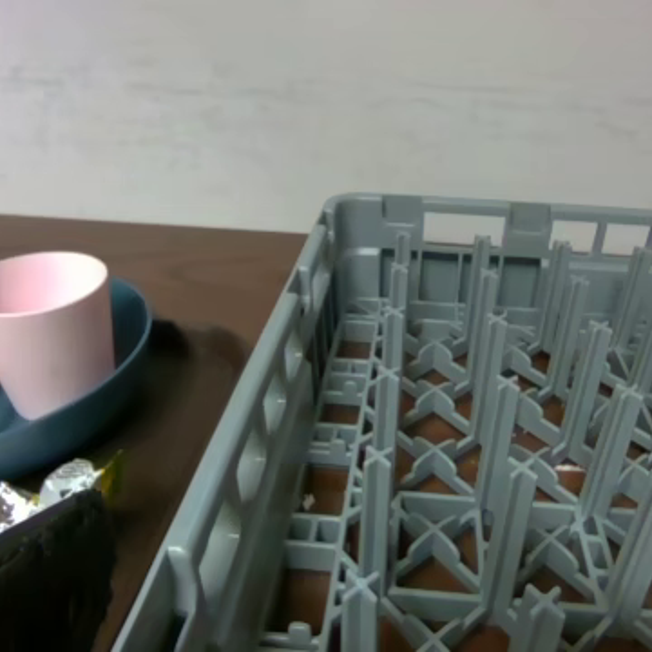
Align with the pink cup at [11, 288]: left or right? Left.
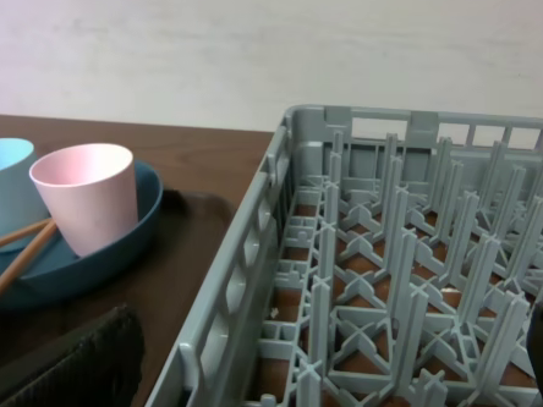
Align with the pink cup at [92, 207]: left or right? Left.
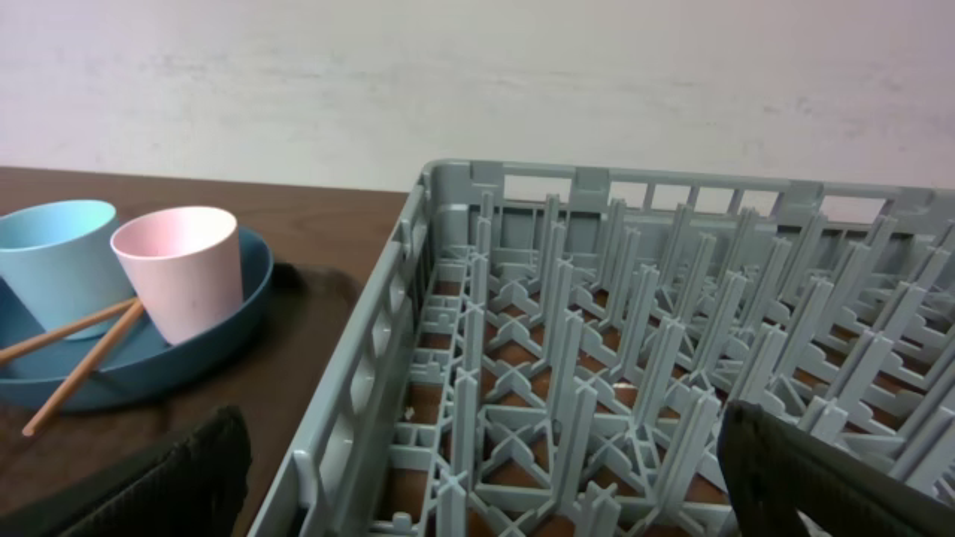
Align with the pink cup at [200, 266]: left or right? Left.
